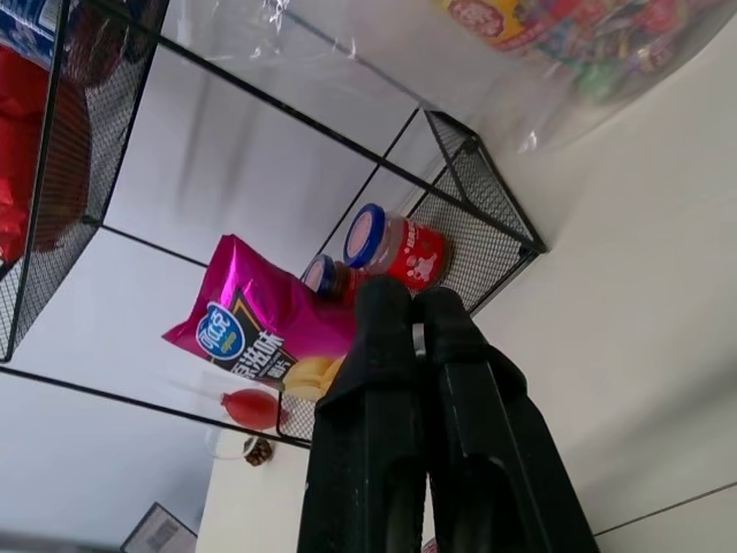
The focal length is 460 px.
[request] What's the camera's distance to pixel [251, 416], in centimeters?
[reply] 58.0
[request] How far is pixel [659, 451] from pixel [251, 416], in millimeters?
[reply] 480
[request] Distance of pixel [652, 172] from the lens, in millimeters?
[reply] 255
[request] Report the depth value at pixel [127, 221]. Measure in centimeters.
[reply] 55.0
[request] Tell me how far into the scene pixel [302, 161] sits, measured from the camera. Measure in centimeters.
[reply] 50.3
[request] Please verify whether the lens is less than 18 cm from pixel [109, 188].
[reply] nope
